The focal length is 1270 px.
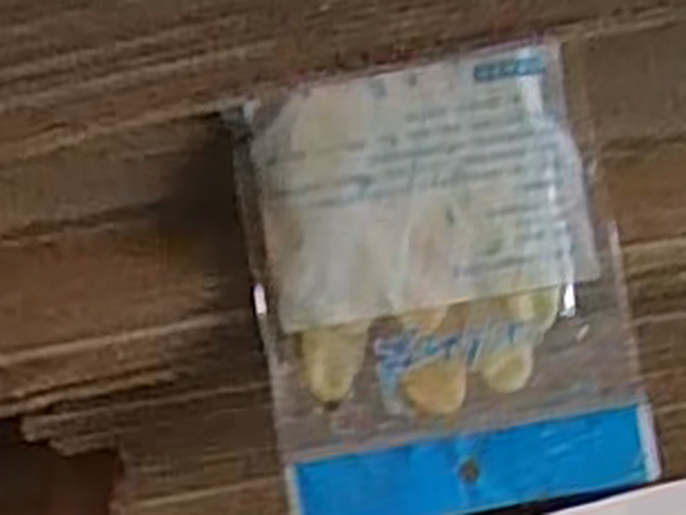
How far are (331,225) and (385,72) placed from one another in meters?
0.060

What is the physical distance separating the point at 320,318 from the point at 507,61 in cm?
11.9

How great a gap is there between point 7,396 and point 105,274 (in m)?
0.062

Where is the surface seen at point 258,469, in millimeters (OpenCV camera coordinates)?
(-35, 89, 536)

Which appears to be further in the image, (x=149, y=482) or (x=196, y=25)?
(x=149, y=482)

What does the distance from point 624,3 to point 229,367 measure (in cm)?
20.9

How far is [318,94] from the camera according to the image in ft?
1.523

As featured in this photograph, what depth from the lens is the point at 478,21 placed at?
0.459 m

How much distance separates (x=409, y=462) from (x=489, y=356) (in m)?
0.051

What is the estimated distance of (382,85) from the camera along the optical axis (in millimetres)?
464

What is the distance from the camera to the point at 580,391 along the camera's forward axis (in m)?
0.477

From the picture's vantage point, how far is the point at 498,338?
477 millimetres

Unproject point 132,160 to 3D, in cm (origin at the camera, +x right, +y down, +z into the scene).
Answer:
(-7.8, -3.6, 48.2)

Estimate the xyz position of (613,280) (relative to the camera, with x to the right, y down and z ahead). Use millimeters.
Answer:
(106, 9, 490)

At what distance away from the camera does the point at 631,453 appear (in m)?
0.478

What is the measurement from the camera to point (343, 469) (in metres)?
0.485

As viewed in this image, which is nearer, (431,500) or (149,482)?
(431,500)

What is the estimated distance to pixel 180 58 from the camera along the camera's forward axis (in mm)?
456

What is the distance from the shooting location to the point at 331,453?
48.5 cm

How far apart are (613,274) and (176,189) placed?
17.2 cm
